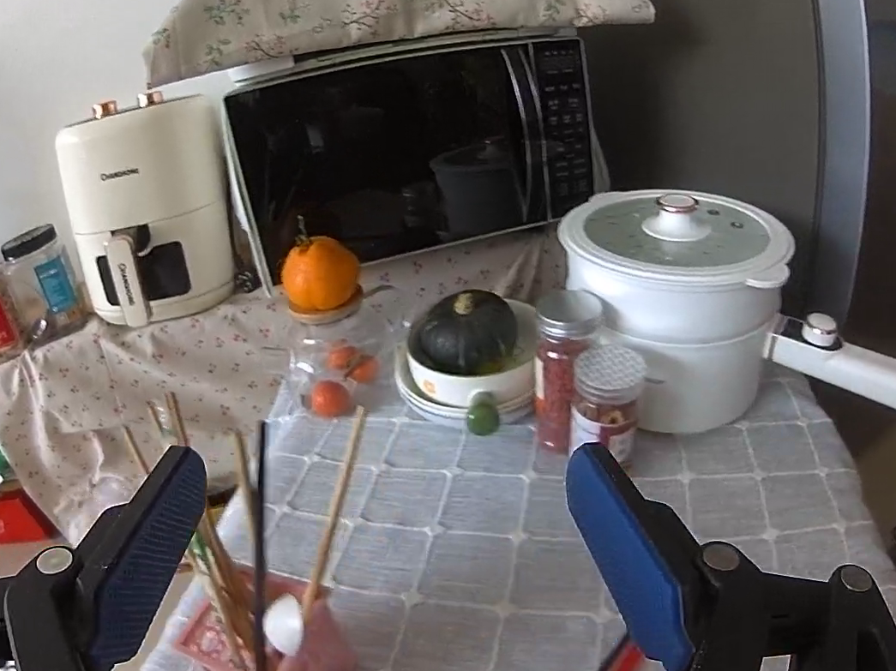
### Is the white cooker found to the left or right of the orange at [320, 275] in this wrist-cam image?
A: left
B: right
B

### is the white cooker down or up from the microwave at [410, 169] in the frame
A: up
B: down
B

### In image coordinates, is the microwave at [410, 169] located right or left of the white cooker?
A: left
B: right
A

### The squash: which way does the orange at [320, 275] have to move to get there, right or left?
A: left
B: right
B

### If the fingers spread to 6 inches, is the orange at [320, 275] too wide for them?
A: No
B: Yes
A

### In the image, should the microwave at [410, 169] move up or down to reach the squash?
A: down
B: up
A

